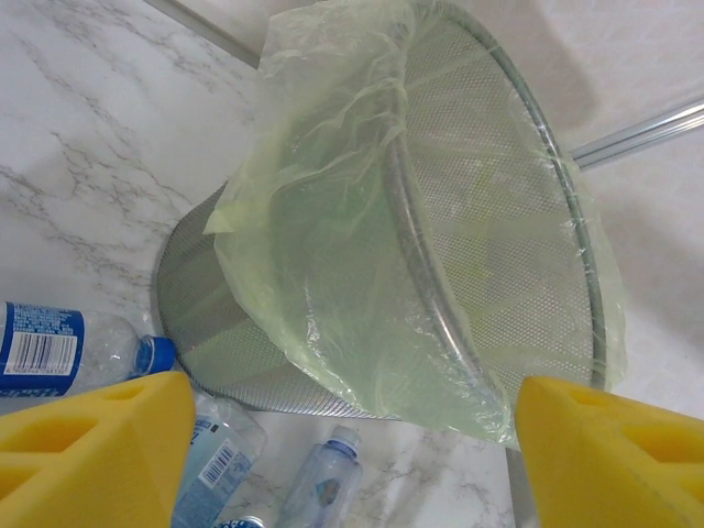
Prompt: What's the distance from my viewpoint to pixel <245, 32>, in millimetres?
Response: 521 mm

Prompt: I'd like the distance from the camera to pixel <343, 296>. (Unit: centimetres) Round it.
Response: 18 cm

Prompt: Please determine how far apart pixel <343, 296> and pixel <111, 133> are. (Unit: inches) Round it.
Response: 12 in

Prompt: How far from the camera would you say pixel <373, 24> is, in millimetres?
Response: 177 mm

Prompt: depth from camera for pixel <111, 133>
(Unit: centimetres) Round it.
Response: 38 cm

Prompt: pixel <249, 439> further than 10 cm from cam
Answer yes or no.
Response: Yes

